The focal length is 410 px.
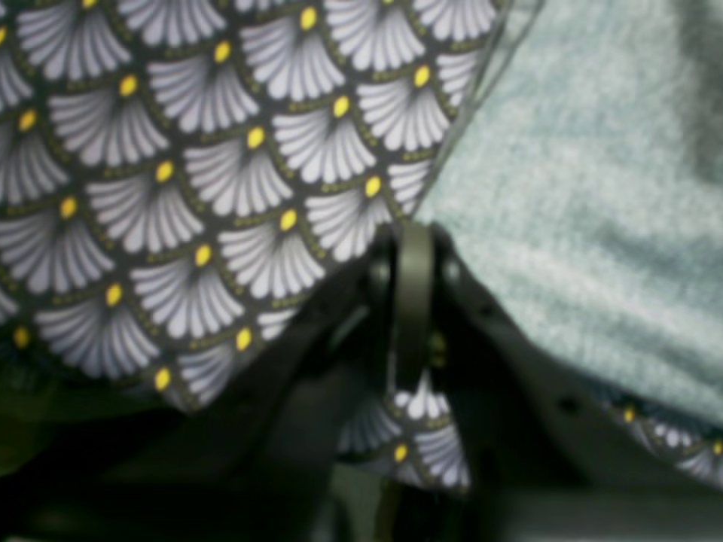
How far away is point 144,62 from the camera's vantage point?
12.7 centimetres

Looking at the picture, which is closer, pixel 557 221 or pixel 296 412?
pixel 296 412

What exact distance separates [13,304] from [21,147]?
0.045m

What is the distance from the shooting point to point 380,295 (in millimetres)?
95

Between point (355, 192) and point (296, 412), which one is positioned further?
point (355, 192)

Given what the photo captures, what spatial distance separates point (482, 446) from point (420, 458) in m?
0.061

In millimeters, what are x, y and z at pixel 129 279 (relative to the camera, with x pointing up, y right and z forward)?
(-3, -68, 128)

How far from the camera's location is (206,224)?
0.129 metres

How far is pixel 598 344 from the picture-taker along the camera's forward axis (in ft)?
0.432

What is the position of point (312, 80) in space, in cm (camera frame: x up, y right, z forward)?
(5.9, -1.5, 12.9)

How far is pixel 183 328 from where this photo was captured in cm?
12.8

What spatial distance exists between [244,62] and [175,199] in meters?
0.046

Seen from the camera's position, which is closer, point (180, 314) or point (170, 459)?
point (170, 459)

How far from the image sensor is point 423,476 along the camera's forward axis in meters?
0.134

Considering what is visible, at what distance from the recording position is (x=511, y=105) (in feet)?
0.434

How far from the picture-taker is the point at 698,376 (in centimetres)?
13.4

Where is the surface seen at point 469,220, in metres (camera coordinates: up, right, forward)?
(0.017, 0.036, 0.132)

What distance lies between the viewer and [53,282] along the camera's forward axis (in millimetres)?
126

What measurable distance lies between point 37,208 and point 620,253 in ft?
0.597

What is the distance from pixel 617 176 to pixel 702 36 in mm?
60

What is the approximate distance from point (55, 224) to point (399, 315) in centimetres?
10.4
